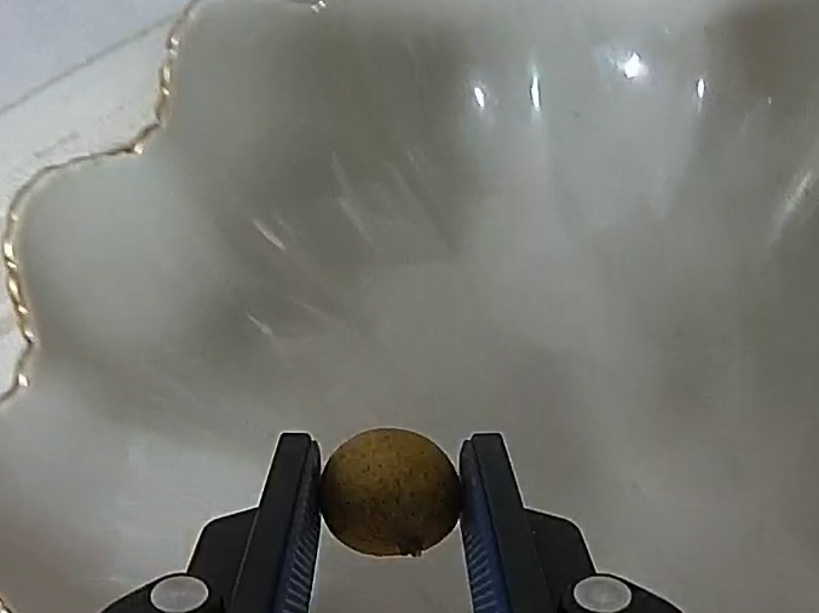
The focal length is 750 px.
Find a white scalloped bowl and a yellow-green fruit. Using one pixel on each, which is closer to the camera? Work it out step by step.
White scalloped bowl: at (628, 206), depth ≈ 20.8 cm
Yellow-green fruit: at (393, 495), depth ≈ 10.9 cm
Depths: 10.9 < 20.8
Closer: yellow-green fruit
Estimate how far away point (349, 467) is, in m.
0.113
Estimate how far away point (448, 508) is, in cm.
11.0
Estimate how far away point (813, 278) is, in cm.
19.1
